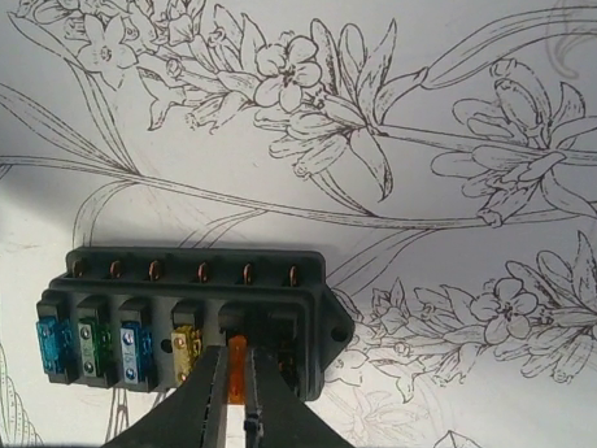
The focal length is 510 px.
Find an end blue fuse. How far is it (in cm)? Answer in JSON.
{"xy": [53, 333], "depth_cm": 16.8}
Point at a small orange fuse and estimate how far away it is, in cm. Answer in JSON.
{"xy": [239, 342], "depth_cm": 14.5}
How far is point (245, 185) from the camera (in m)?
0.171
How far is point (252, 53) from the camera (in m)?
0.157
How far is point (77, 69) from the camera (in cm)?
17.3
